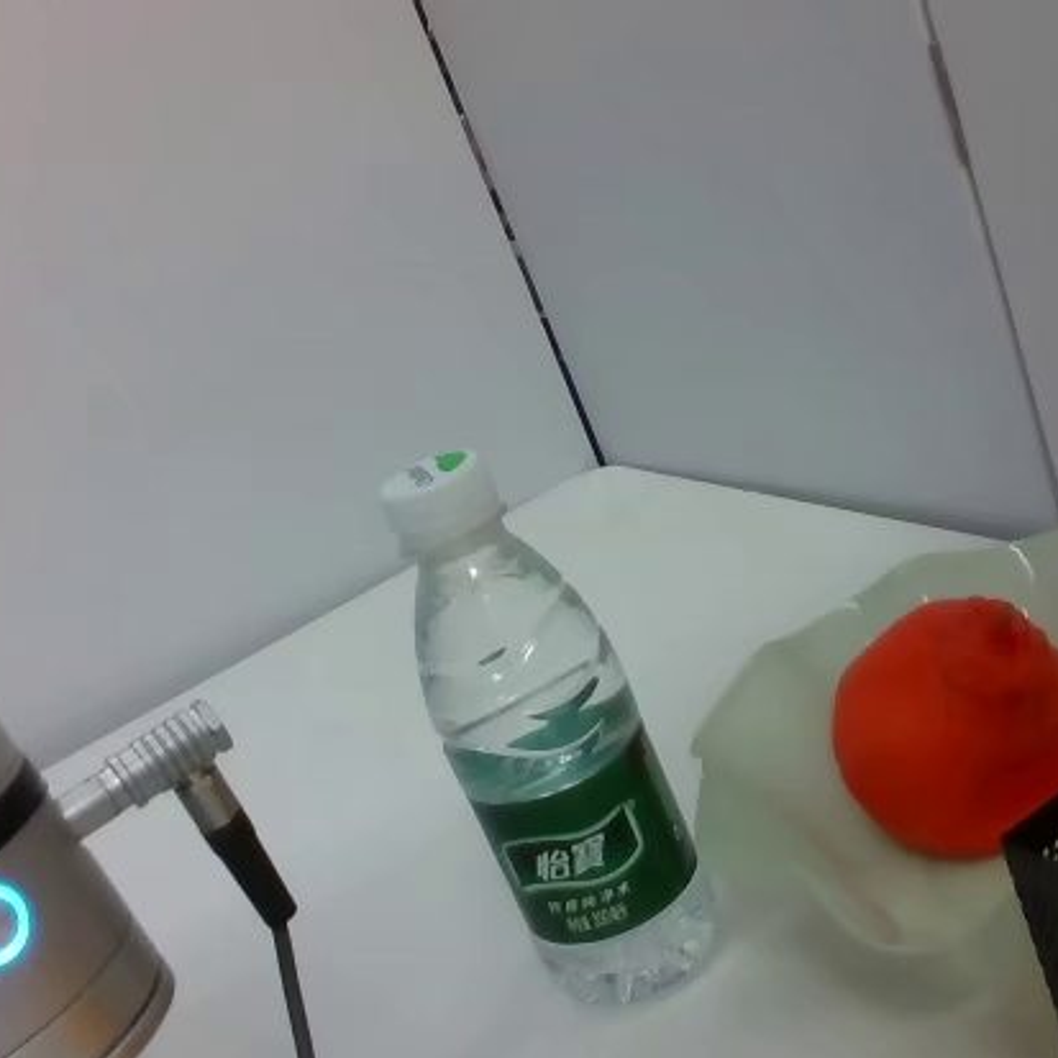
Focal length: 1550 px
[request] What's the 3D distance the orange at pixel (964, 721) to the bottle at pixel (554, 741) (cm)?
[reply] about 12.5 cm
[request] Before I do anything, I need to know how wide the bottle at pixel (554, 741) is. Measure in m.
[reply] about 0.059 m
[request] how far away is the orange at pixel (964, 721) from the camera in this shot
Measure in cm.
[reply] about 47.0 cm
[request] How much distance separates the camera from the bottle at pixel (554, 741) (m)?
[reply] about 0.450 m
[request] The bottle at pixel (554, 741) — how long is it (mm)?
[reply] about 178 mm
